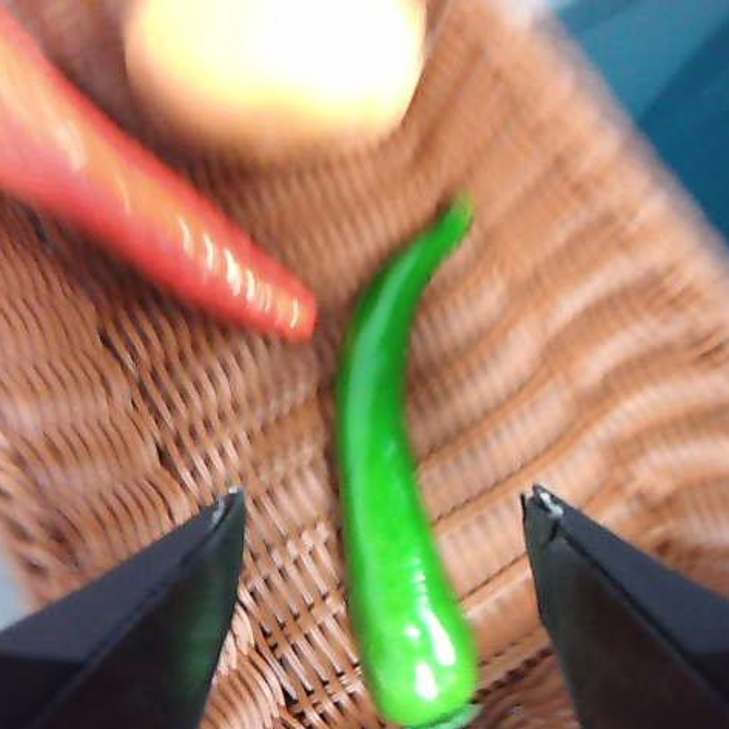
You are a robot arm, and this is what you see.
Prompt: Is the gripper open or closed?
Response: It is open.

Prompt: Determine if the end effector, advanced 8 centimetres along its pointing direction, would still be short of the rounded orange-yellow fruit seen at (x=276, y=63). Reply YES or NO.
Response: YES

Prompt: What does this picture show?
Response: A gripper's two dark jaws are on either side of a shiny green pepper lying on woven brown wicker, with a red pepper-like object and a blurry round yellow-orange object nearby.

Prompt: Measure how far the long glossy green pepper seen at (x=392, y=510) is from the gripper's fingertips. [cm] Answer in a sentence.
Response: From the end effector fingertips to the long glossy green pepper seen at (x=392, y=510) it is 6.9 centimetres.

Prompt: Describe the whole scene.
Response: A curved, glossy green pepper lies on a brown woven wicker surface, with a dark gripper jaw on each side of its lower end. A shiny red tapered object reaches in from the left, and a blurry, brightly lit yellow-orange round object sits at the top. A blue-teal area shows in the top right corner.

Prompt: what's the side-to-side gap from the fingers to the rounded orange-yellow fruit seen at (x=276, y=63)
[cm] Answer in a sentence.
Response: I need to move sideways to line up with the rounded orange-yellow fruit seen at (x=276, y=63), and the move is 3.2 centimetres left.

